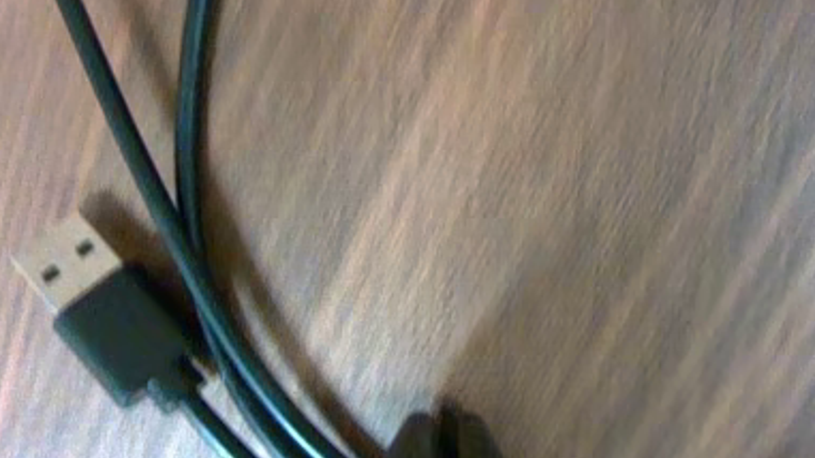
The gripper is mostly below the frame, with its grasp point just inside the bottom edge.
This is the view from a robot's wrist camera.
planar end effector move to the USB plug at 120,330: Left by 4.9 centimeters, up by 0.9 centimeters.
